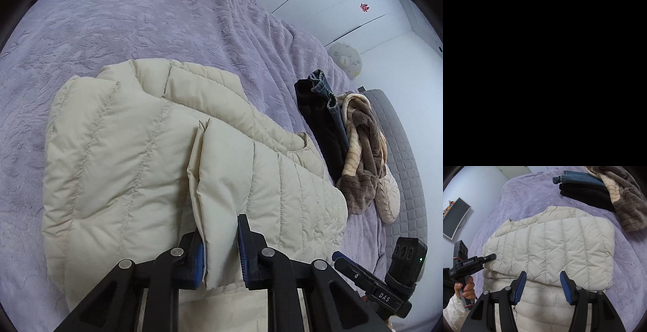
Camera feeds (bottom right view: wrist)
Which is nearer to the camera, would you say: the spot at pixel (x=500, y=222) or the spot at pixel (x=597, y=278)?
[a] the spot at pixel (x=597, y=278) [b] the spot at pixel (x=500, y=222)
[a] the spot at pixel (x=597, y=278)
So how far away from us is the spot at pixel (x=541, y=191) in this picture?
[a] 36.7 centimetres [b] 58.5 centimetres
[a] 36.7 centimetres
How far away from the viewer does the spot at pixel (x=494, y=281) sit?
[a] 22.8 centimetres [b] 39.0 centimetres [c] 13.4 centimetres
[a] 22.8 centimetres
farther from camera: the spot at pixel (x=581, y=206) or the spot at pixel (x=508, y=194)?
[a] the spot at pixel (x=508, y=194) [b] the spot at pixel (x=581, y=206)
[a] the spot at pixel (x=508, y=194)
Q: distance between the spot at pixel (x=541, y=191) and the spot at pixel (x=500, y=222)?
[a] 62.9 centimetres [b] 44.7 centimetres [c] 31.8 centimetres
[c] 31.8 centimetres
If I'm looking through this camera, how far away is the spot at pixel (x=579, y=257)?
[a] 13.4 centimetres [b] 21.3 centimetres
[a] 13.4 centimetres
